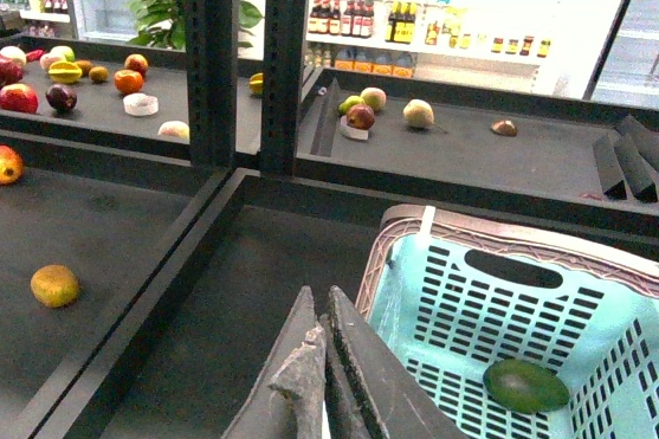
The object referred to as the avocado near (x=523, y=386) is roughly 0.099m long.
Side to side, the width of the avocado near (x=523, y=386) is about 0.057m.
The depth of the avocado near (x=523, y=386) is 0.553m.
